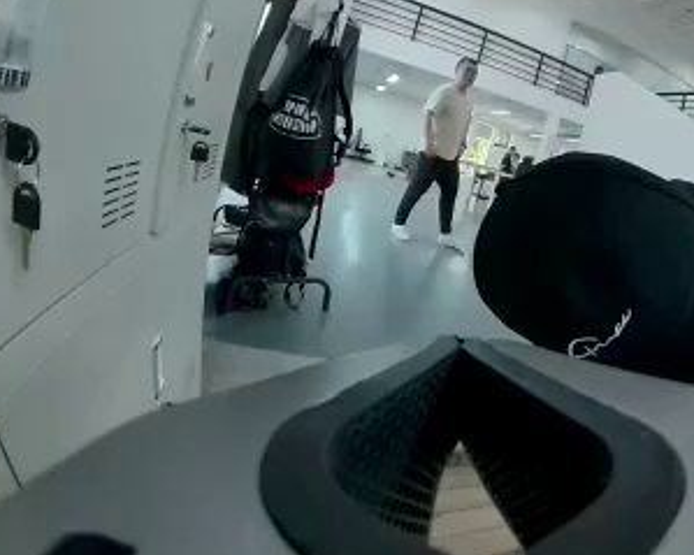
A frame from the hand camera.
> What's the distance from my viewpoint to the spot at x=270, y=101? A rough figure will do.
1.34 m.
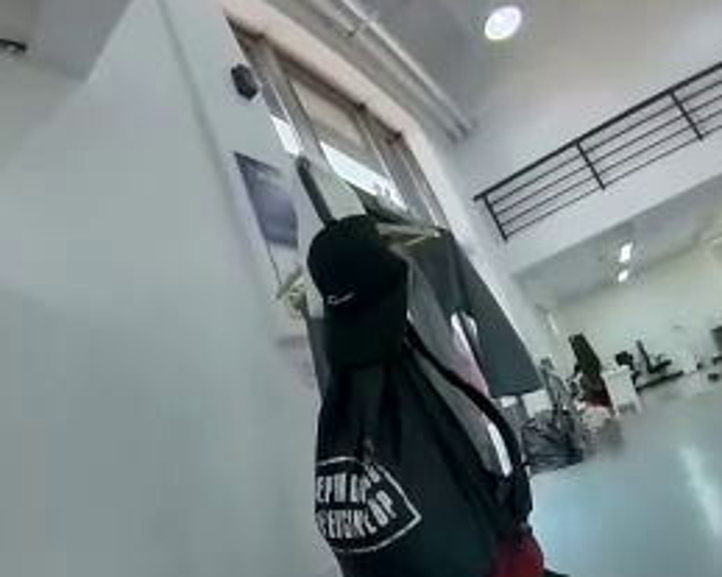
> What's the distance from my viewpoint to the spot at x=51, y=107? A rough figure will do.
1.12 m.
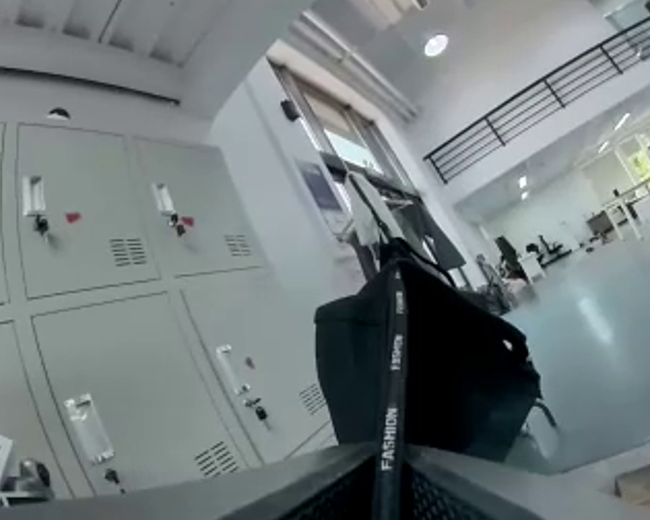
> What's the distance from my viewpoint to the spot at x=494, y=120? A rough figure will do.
5.50 m.
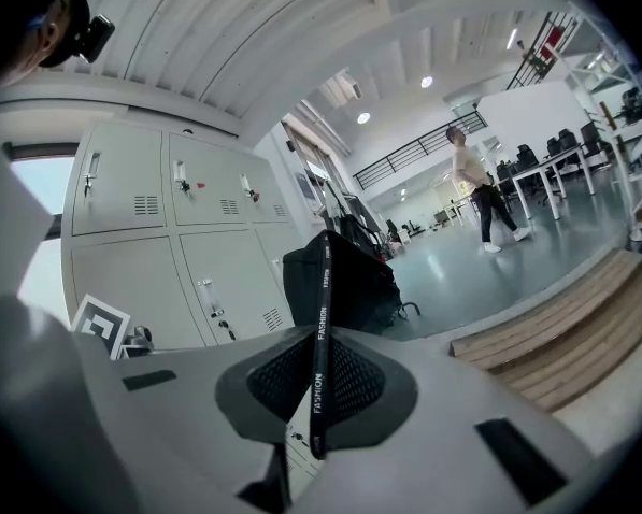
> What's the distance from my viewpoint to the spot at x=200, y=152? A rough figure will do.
0.51 m.
